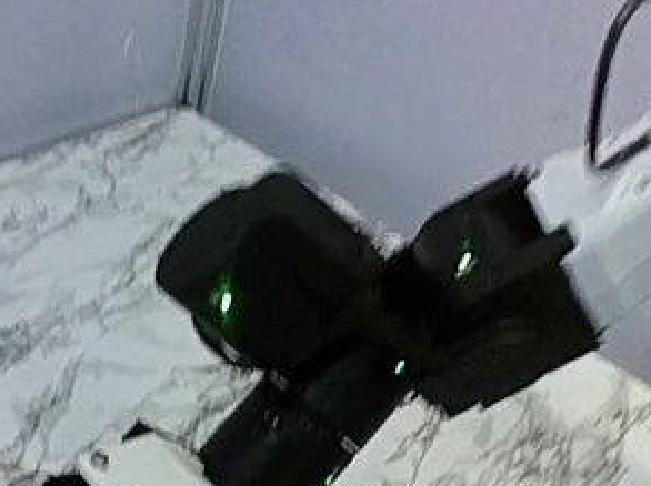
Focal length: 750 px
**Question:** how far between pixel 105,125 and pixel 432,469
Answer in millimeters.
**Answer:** 540 millimeters

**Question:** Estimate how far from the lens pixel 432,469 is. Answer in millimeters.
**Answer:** 531 millimeters

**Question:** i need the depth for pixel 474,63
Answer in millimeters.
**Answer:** 727 millimeters

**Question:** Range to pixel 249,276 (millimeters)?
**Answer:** 280 millimeters

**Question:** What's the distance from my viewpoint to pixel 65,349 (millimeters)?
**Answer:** 545 millimeters

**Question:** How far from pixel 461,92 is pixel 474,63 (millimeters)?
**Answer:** 35 millimeters

